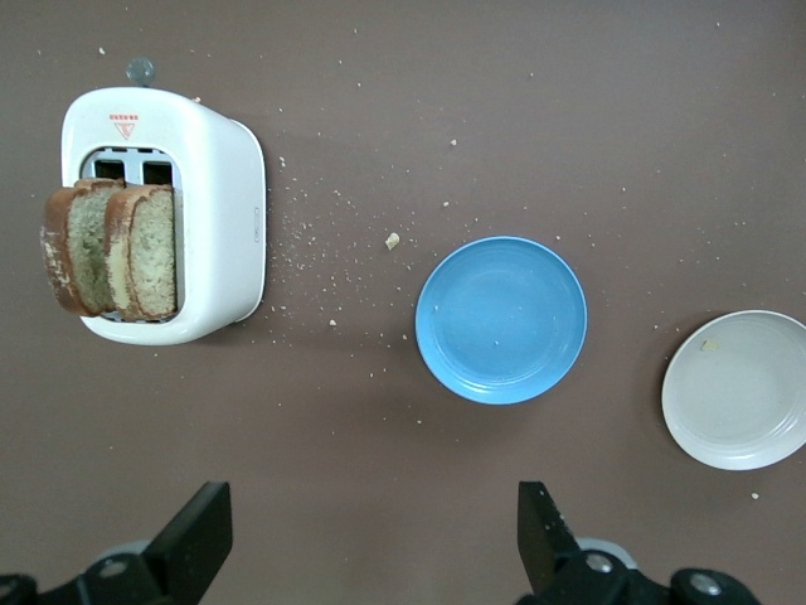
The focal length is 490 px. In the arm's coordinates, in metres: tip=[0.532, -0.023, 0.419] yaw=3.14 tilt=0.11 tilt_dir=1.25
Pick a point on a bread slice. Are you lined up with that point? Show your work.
Bread slice: pixel (141, 252)
Where the gripper would land: (410, 291)
Offset right in the image ~ -0.199 m
Offset up in the image ~ 0.068 m
Image right, in the arm's axes = (cos(yaw), sin(yaw)) = (cos(3.14), sin(3.14)) = (-1.000, 0.002)
Image up, in the arm's axes = (-sin(yaw), cos(yaw)) = (-0.002, -1.000)
Move = offset right * image right + offset up * image up = -0.199 * (-1.000, 0.002) + 0.068 * (-0.002, -1.000) = (0.199, -0.068) m
Goal = tip + move = (0.532, -0.023) + (0.199, -0.068) = (0.731, -0.091) m
Distance to move = sqrt(0.199**2 + (-0.068)**2) = 0.210 m
Lined up (within 0.02 m)? 0.210 >= 0.02, so no
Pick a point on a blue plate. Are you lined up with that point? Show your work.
Blue plate: pixel (501, 311)
Where the gripper would land: (410, 291)
Offset right in the image ~ 0.108 m
Offset up in the image ~ -0.026 m
Image right, in the arm's axes = (cos(yaw), sin(yaw)) = (cos(3.14), sin(3.14)) = (-1.000, 0.002)
Image up, in the arm's axes = (-sin(yaw), cos(yaw)) = (-0.002, -1.000)
Move = offset right * image right + offset up * image up = 0.108 * (-1.000, 0.002) + (-0.026) * (-0.002, -1.000) = (-0.108, 0.026) m
Goal = tip + move = (0.532, -0.023) + (-0.108, 0.026) = (0.424, 0.003) m
Distance to move = sqrt((-0.108)**2 + 0.026**2) = 0.111 m
Lined up (within 0.02 m)? 0.111 >= 0.02, so no
